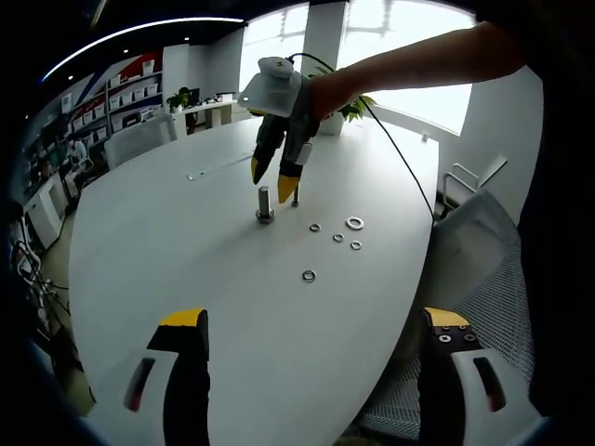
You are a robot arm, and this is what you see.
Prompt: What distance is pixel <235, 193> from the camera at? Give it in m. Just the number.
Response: 0.41

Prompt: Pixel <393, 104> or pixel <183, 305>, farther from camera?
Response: pixel <393, 104>

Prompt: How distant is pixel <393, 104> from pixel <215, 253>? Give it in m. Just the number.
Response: 2.61

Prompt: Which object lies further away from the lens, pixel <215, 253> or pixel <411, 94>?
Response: pixel <411, 94>

